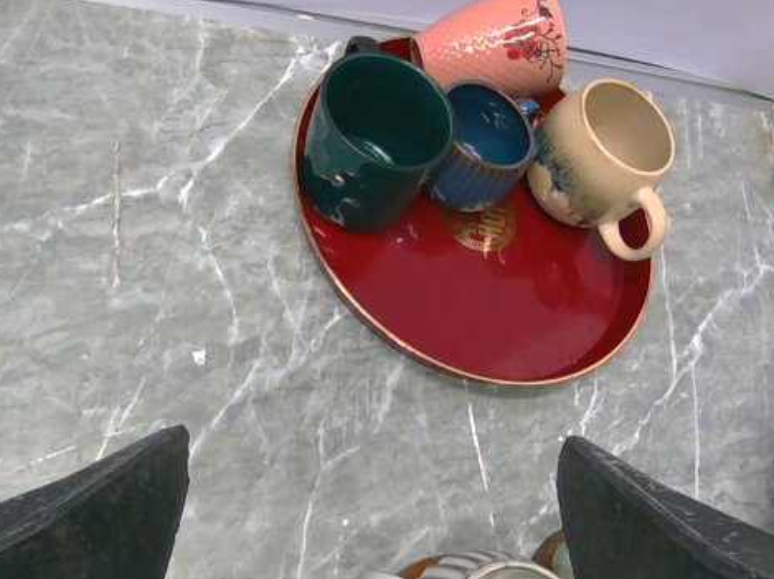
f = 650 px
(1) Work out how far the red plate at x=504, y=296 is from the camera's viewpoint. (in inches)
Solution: 19.3 inches
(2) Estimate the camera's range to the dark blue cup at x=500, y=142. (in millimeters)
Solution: 489 millimeters
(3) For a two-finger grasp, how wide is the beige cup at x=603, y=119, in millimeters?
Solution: 97 millimeters
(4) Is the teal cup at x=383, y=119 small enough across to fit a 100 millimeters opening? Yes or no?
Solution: yes
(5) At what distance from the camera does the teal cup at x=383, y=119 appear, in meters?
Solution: 0.449 meters
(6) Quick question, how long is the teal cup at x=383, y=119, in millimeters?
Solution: 114 millimeters
